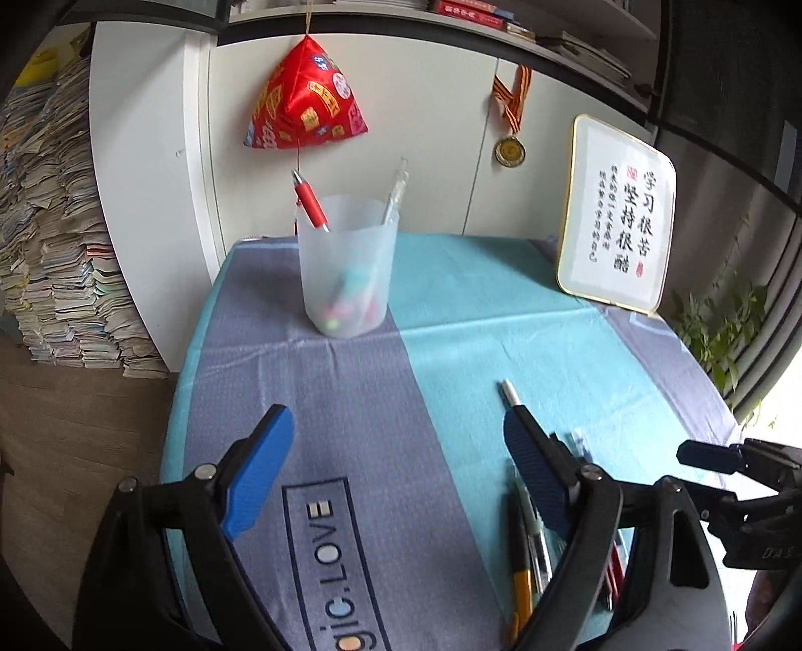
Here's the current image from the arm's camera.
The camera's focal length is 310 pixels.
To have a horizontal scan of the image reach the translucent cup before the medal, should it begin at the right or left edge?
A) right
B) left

B) left

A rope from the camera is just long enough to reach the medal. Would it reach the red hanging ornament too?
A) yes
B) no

A) yes

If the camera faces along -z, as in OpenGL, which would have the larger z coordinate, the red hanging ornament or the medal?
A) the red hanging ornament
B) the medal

A) the red hanging ornament

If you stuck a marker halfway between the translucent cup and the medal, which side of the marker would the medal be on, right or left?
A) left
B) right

B) right

